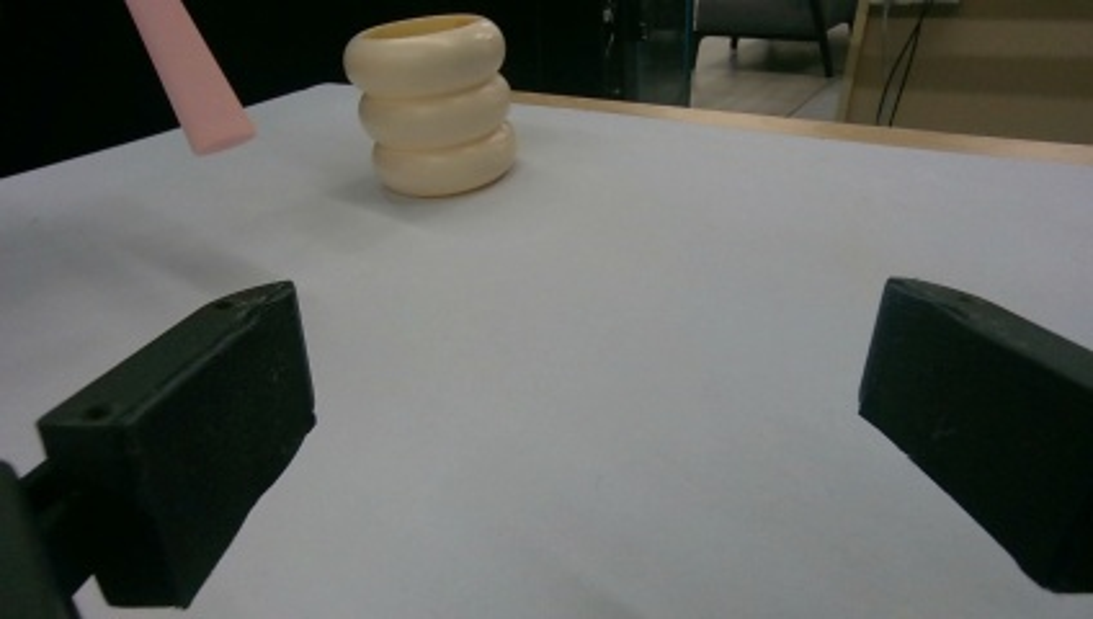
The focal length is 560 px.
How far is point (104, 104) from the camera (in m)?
0.693
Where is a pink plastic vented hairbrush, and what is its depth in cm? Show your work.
Pixel: (215, 122)
Edge pixels: (163, 81), (212, 58)
Size in pixels = √((212 - 163)² + (81 - 58)²) = 54 px
Real size ≈ 2.5 cm
Depth = focal length × real size / size in pixels = 560 × 2.5 / 54 = 25.9 cm
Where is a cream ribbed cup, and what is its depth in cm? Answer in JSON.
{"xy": [424, 63], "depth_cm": 32.6}
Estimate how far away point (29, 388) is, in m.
0.250
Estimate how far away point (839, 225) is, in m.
0.295
